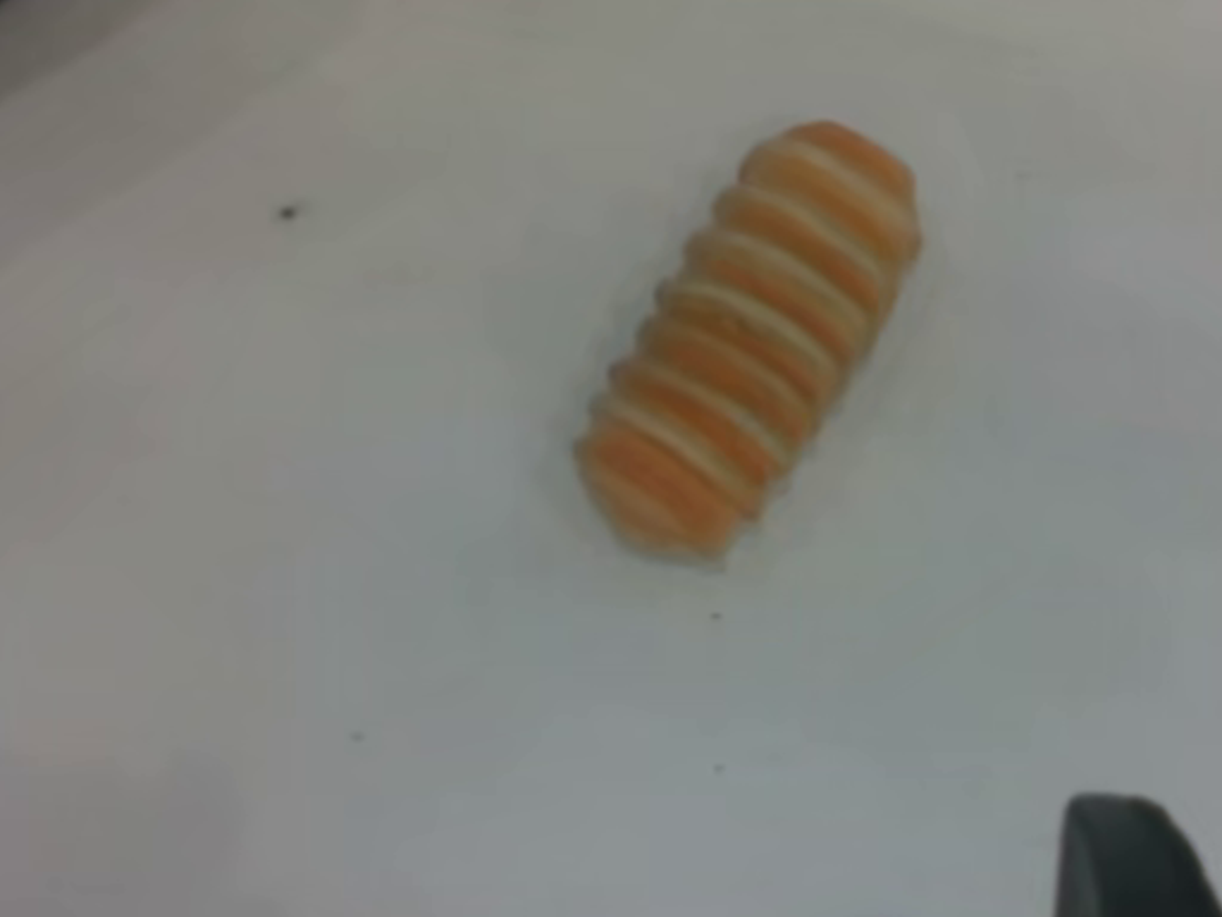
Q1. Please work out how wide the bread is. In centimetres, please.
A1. 6.1 cm

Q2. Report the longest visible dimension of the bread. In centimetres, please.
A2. 14.3 cm

